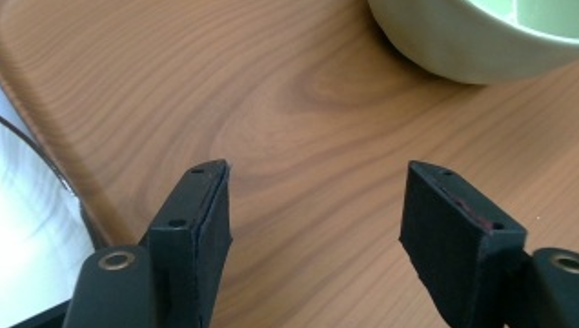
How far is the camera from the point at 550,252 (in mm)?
71

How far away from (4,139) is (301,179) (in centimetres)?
10.7

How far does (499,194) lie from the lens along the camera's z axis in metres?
0.183

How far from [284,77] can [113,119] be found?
0.075 m

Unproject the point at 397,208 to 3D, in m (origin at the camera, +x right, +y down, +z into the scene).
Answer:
(0.046, 0.019, 0.170)

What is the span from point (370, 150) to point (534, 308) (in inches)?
4.53

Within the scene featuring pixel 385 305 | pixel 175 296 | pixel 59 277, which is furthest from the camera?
pixel 385 305

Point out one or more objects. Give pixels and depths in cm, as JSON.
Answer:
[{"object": "bowl", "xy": [494, 17], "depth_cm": 12.9}, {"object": "tray", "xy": [166, 71], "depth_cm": 16.9}]

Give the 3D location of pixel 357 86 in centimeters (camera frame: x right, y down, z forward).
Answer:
(3.2, -3.6, 18.6)

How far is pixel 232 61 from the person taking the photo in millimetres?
177

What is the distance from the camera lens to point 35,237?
132 mm

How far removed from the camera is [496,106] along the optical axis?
0.651ft

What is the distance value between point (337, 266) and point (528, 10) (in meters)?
0.159

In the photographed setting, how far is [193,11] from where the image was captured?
7.15 inches

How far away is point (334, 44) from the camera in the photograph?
191mm

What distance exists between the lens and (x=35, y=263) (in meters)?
0.131

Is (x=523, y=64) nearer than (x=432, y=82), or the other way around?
(x=523, y=64)

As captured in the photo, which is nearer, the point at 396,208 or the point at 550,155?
the point at 396,208
